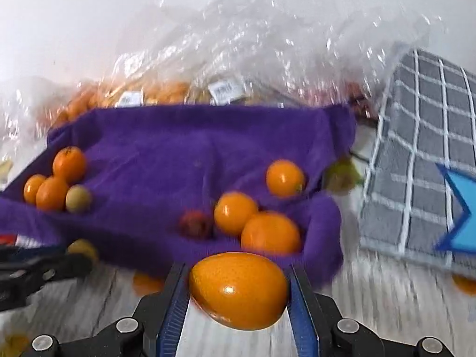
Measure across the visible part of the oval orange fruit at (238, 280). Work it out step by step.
Actual span ≈ 3.0 cm
Edge pixels: (235, 329), (241, 252)
Span in the image = √((241 - 235)² + (329 - 252)²) = 77 px
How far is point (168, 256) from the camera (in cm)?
18.8
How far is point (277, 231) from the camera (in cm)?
18.6
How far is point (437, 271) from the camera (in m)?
0.175
